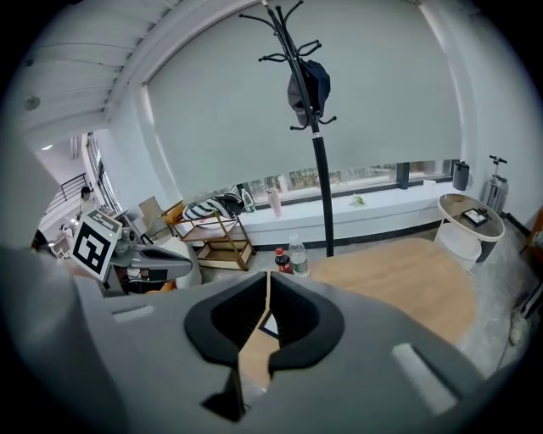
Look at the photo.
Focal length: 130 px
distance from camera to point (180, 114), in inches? 39.9
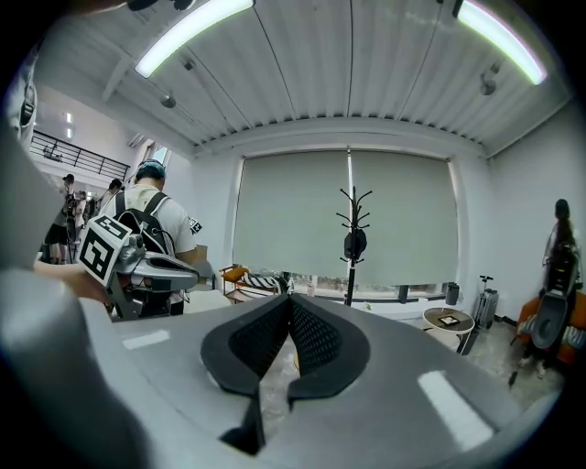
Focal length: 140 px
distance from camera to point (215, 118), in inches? 65.6
